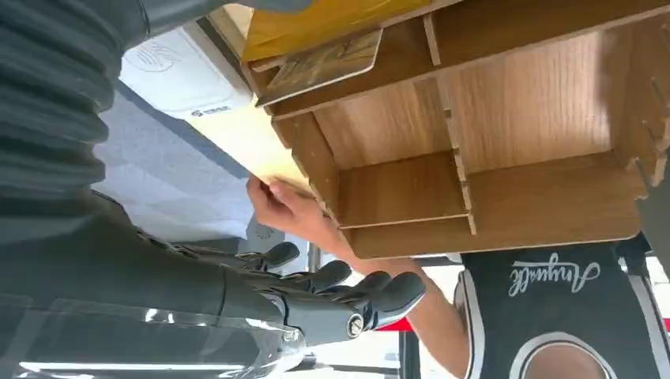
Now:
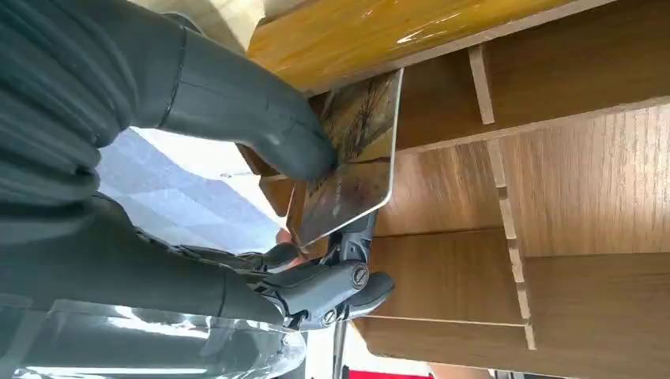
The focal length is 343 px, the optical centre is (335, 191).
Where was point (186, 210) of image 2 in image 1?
[146, 186]
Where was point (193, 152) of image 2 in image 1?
[165, 89]
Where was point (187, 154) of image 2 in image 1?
[160, 92]
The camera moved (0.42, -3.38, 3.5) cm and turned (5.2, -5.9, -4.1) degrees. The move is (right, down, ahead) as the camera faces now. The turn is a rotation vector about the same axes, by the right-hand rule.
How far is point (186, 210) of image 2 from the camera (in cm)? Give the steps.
In image 1: (146, 186)
Lens distortion: small
Corrected for the turn = (146, 186) rotated by (-5.2, 5.9, 4.1) degrees = (189, 205)
Parallax in y = 205 - 210 = -5 px, too small to triangulate
Depth by eye ≈ 245.2 cm
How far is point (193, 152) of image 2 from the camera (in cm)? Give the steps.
In image 1: (165, 89)
Lens distortion: small
Corrected for the turn = (165, 89) rotated by (-5.2, 5.9, 4.1) degrees = (216, 116)
Parallax in y = 116 - 152 = -36 px
Pixels from centre = 116 - 191 = -75 px
Depth = (focal length * move down - pixels from centre * move ahead) / parallax = (343 * (-3.38) - (-75) * 3.5) / (-36) = (-1159.34 - (-262.5)) / (-36) = -896.84 / (-36) = 24.9 cm
